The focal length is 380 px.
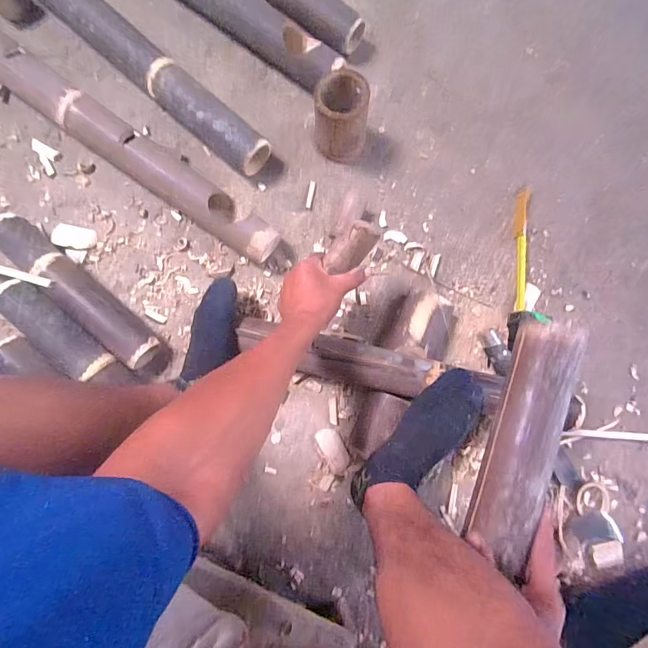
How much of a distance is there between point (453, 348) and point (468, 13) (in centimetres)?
65.4

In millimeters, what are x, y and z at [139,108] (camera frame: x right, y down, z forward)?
(-325, -380, 673)

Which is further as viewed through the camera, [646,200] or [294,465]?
[646,200]

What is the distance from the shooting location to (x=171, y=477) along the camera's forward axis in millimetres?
261

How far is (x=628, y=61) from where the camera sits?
0.768m

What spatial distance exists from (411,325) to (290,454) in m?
0.283

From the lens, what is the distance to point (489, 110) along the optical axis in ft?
2.366

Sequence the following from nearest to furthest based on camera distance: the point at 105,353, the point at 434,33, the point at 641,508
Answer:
1. the point at 105,353
2. the point at 641,508
3. the point at 434,33

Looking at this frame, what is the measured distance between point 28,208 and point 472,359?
786 millimetres

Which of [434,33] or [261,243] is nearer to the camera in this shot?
[261,243]

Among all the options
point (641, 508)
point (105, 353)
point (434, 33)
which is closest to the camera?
point (105, 353)

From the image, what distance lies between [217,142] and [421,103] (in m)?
0.384

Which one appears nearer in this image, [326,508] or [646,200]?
[326,508]

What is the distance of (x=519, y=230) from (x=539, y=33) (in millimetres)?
416

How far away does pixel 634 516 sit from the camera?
643 millimetres

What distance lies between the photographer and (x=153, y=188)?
0.627 metres

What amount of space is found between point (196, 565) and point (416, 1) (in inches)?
40.35

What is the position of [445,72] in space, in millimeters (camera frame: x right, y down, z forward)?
(231, -477, 723)

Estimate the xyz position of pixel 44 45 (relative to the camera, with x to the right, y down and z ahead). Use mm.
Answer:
(-485, -484, 662)

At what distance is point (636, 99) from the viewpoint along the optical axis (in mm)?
756

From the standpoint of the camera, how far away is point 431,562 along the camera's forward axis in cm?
30.1

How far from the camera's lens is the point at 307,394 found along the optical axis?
2.062 ft

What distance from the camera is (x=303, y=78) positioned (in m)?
0.694
